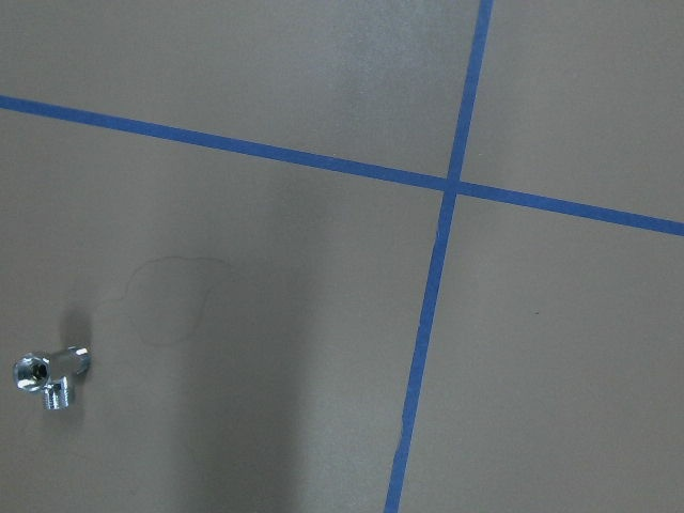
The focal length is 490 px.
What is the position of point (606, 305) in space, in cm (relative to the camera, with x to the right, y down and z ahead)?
(20.4, 3.9, 38.1)

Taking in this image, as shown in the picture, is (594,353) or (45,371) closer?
(45,371)

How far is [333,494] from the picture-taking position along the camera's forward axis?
37.6 centimetres

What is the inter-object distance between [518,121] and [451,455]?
26.4cm

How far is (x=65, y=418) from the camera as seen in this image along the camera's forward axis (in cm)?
37.7

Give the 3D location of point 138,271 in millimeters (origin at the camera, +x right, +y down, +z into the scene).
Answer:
(-158, 13, 381)

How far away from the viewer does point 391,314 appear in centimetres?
38.1

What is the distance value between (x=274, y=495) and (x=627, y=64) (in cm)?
43.4

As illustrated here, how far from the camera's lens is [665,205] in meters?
0.384

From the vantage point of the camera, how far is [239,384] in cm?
37.8

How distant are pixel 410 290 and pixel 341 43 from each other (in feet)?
0.661

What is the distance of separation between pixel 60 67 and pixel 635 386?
0.513 m

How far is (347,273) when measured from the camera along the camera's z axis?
0.382 m

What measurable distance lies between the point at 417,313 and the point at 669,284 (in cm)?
19.7

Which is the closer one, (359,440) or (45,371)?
(45,371)

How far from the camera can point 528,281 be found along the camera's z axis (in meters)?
0.382

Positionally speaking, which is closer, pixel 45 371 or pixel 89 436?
pixel 45 371

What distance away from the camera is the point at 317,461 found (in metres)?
0.376

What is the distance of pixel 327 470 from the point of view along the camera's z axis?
1.234 feet

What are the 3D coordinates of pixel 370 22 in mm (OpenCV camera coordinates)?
(22, -183, 389)

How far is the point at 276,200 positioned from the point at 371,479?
0.226 m
